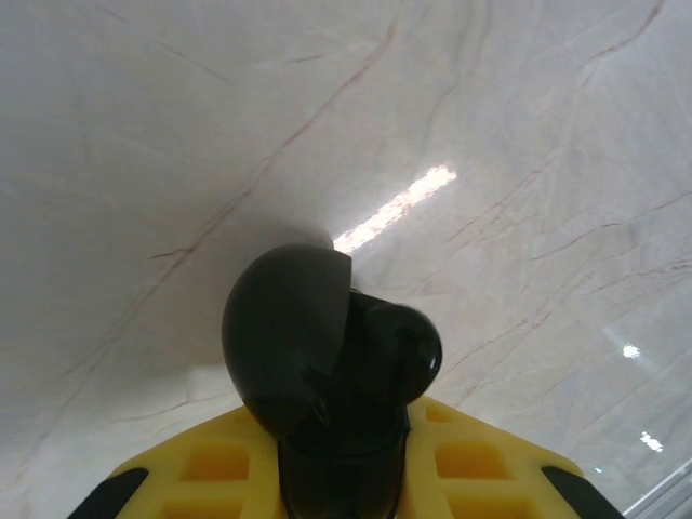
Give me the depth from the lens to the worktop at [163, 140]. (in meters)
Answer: 0.079 m
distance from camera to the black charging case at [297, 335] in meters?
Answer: 0.065 m
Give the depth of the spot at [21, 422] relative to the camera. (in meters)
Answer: 0.090 m
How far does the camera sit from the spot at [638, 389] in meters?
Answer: 0.179 m
